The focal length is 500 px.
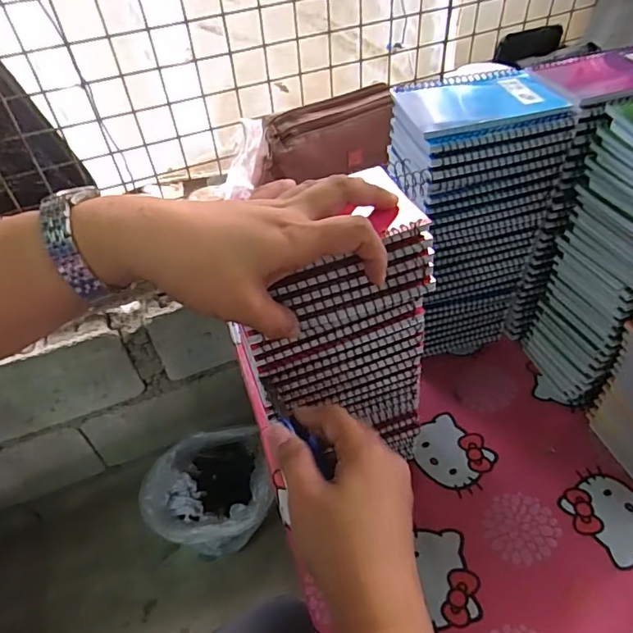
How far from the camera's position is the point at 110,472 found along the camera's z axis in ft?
3.986

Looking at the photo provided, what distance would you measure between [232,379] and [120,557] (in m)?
0.485

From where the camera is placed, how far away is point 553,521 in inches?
18.02

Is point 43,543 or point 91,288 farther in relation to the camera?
point 43,543

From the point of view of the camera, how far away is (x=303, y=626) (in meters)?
0.527

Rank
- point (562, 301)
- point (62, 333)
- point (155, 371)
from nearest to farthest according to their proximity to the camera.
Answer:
point (562, 301) → point (62, 333) → point (155, 371)

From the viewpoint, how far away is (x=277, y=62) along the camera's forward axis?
80.8 cm

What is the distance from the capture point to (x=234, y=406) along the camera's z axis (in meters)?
1.203

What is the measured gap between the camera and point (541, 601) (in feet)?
1.355

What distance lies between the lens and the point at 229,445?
1191mm

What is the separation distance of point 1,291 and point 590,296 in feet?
1.540

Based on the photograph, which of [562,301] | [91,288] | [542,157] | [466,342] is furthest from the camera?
[466,342]

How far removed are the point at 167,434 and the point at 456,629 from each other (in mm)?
910

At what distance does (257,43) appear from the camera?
779mm

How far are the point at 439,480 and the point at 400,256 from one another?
0.273 metres

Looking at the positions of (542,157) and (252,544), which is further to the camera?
(252,544)

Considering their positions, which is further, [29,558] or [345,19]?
[29,558]

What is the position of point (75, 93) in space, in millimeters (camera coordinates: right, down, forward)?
(-354, -328, 734)

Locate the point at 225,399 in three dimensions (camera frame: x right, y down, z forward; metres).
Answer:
(-0.215, 0.197, 1.184)

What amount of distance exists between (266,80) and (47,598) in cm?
116.2

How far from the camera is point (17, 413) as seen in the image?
3.211ft

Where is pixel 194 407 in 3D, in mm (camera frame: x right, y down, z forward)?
(-283, 211, 1163)

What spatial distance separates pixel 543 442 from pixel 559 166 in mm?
273
